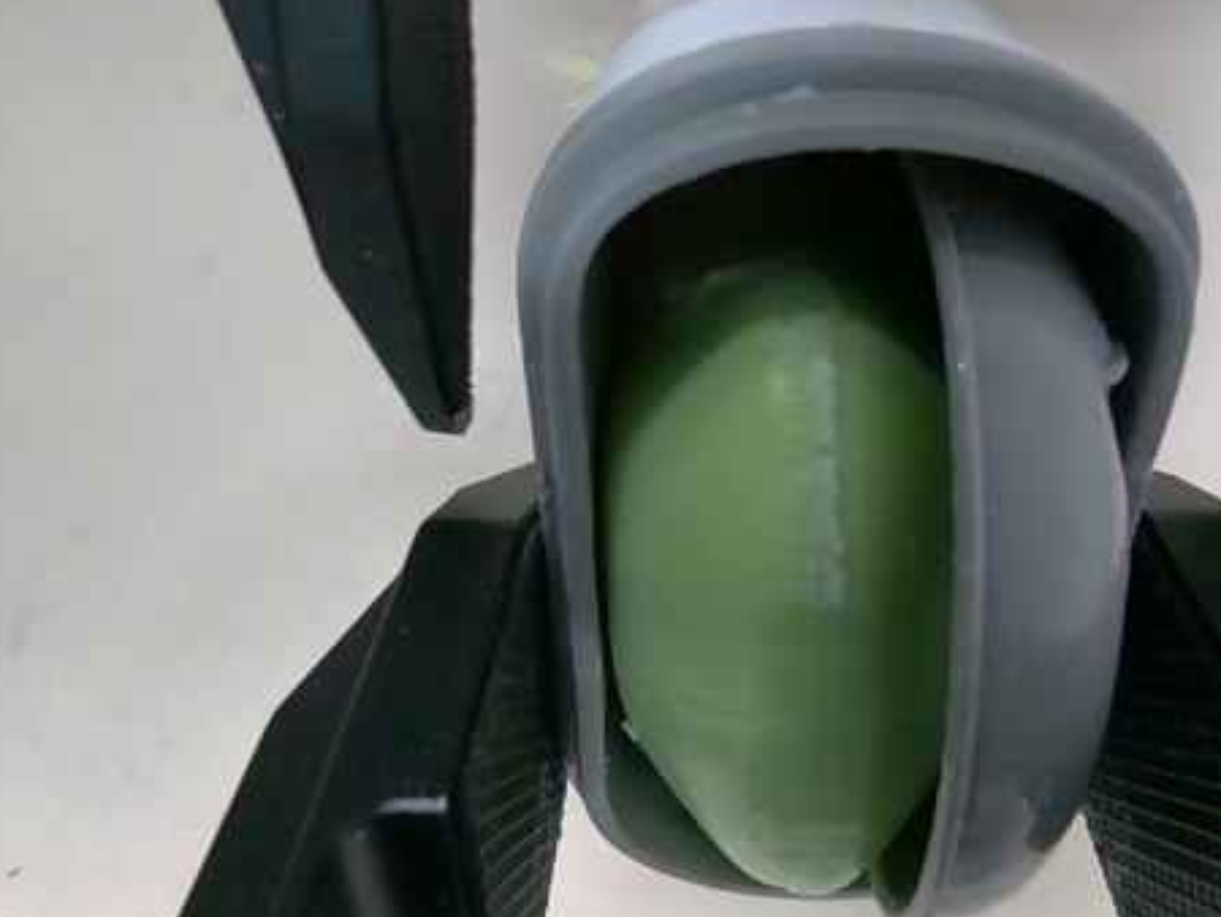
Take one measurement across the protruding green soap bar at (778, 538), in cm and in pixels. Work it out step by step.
Physical span ~ 4.1 cm
Edges: (778, 261), (778, 888)
Span in the image = 888 - 261 = 627 px
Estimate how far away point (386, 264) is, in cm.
7.1
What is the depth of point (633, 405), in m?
0.067
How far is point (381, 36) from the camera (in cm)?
6.9
